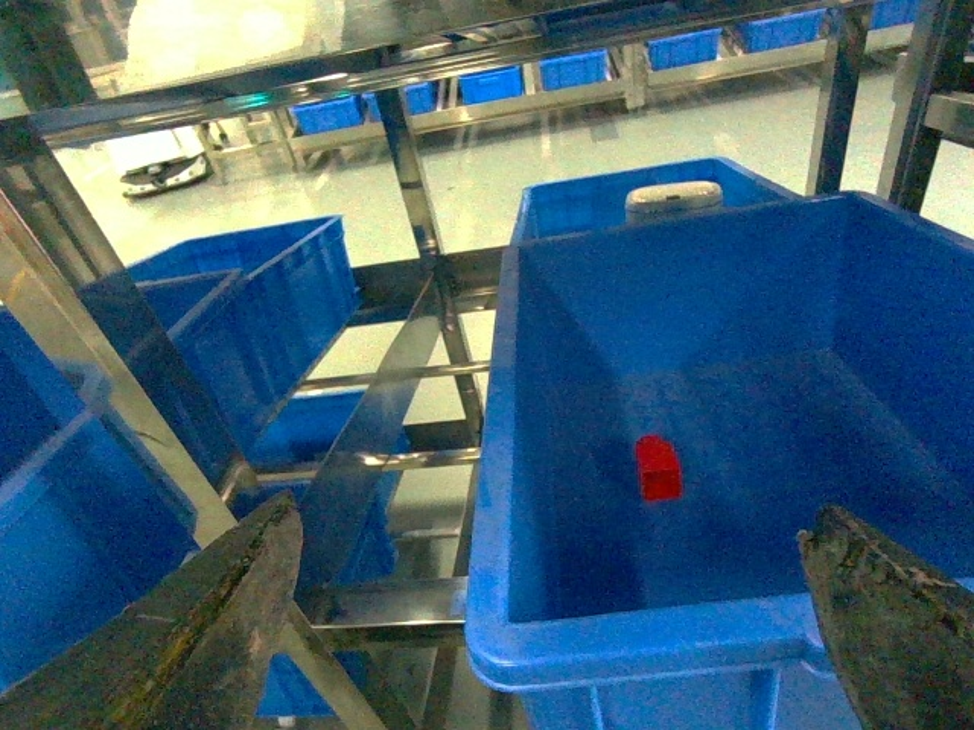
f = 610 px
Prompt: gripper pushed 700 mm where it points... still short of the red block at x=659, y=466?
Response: No.

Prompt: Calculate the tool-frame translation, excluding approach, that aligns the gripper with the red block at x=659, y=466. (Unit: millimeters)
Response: Right by 119 mm, down by 247 mm.

